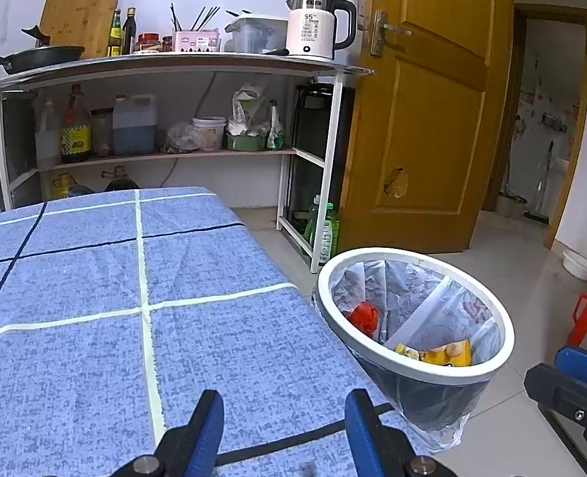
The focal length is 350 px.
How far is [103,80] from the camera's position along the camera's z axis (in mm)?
1026

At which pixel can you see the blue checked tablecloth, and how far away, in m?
(63, 349), 0.208 m

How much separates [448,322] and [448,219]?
119.8 cm

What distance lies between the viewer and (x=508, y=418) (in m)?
0.671

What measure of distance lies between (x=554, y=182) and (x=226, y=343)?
3972 millimetres

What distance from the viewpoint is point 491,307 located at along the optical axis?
1.272 feet

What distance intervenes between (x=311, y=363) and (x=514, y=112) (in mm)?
3112

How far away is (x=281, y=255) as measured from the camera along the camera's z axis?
52.85 inches

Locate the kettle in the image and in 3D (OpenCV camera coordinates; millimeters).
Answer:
(316, 26), at (70, -638, 887)

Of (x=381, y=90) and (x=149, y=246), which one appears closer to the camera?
(x=149, y=246)

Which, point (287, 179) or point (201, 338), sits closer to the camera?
point (201, 338)

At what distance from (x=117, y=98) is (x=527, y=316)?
5.712 ft

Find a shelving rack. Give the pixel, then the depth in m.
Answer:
(174, 89), 1.214 m

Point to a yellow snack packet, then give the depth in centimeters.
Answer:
(448, 355), 40.6 centimeters

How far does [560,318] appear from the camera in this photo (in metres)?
1.174

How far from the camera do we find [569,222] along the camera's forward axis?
1.911 meters

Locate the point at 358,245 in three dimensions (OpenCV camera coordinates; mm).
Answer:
(259, 25, 1368)

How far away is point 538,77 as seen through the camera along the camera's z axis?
247.8cm

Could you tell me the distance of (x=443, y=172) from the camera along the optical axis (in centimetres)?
139.2

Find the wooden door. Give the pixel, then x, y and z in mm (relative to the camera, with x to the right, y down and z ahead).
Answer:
(434,107), at (555, -545, 1242)

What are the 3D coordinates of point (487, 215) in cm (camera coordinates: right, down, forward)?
(158.1, -25.6, 253.1)

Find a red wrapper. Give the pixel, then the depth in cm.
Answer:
[363,315], 41.4 cm

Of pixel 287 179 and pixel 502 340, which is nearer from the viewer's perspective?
pixel 502 340
